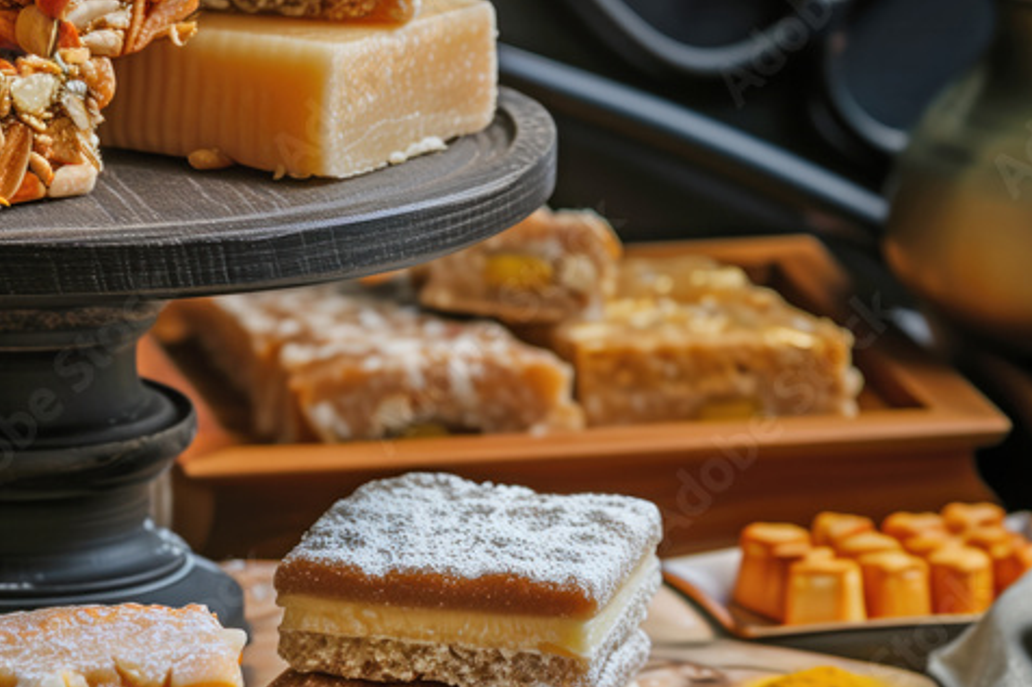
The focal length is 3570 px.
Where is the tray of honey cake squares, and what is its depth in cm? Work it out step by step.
Position in the image: (571, 386)
Opposite edges: (148, 373), (981, 393)
Apparent size = √((981 − 148)² + (393 − 373)²) = 833 px
Actual size ≈ 24.2 cm
Distance = focal length × actual size ÷ apparent size = 3570 × 24.2 ÷ 833 = 103.7 cm
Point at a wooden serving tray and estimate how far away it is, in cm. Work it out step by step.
Position in the image: (629, 458)
Opposite edges: (174, 484), (1000, 412)
Apparent size = √((1000 − 174)² + (484 − 412)²) = 829 px
Actual size ≈ 23.4 cm
Distance = focal length × actual size ÷ apparent size = 3570 × 23.4 ÷ 829 = 100.8 cm
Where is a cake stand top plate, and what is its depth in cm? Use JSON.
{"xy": [11, 248], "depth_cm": 72.6}
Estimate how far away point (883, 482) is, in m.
1.02
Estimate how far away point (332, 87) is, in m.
0.78
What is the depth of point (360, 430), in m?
1.01
